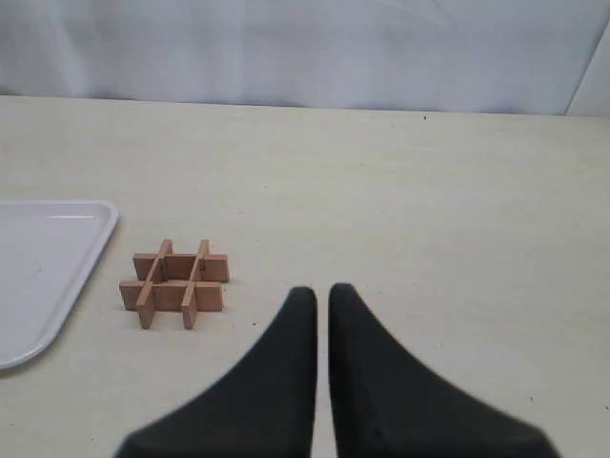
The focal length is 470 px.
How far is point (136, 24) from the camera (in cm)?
61.6
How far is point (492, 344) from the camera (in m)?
0.343
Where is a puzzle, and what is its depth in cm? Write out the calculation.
Position in the image: (174, 283)
Endpoints: (119, 284), (222, 284)
Size in the image = 222 - 119 = 103 px
True size ≈ 7.7 cm
Depth = focal length * true size / size in the image = 470 * 7.7 / 103 = 35.1 cm
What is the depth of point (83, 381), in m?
0.314
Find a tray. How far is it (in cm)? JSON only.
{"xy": [38, 259], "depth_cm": 40.6}
